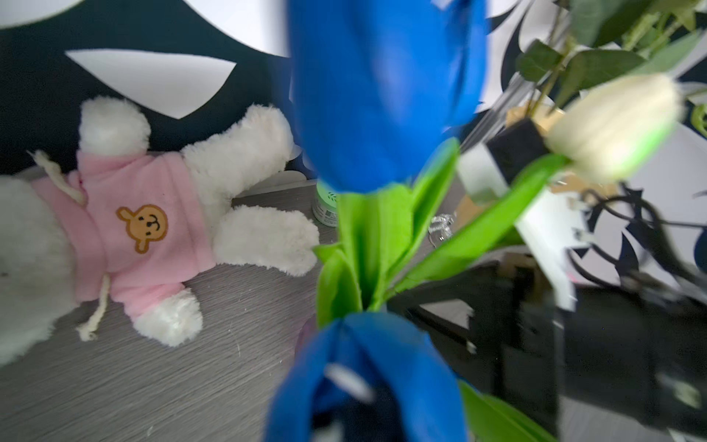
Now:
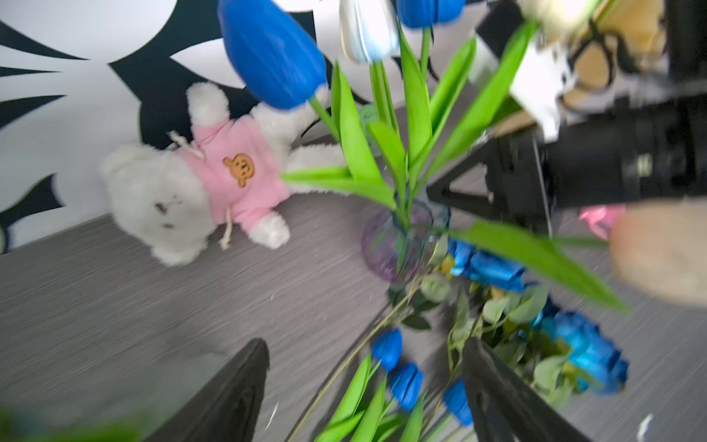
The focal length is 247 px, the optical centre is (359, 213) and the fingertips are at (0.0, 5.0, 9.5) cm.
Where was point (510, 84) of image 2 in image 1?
[518, 216]
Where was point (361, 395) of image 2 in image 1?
out of view
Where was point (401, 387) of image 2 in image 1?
out of view
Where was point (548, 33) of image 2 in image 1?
[569, 174]
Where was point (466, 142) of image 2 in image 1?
[453, 267]
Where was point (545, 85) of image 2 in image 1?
[557, 232]
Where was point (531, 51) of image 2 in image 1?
[547, 188]
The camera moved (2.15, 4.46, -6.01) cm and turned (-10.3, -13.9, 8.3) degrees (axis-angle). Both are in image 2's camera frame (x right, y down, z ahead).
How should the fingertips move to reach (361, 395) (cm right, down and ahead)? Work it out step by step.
Match in image 1: out of view, so can't triangulate
Estimated depth ≈ 28.7 cm
Right of the camera ≈ 0.2 cm
Down from the camera ≈ 19.9 cm
Offset = (right, down, depth) - fingertips = (0.2, 19.9, 28.7) - (0.0, 5.0, 9.5) = (0.2, 14.9, 19.2) cm
Between the fingers? no
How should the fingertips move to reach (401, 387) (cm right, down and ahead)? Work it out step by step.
Match in image 1: out of view, so can't triangulate
Estimated depth ≈ 28.0 cm
Right of the camera ≈ 4.7 cm
Down from the camera ≈ 18.5 cm
Offset = (right, down, depth) - fingertips = (4.7, 18.5, 28.0) - (0.0, 5.0, 9.5) = (4.7, 13.5, 18.5) cm
Between the fingers? no
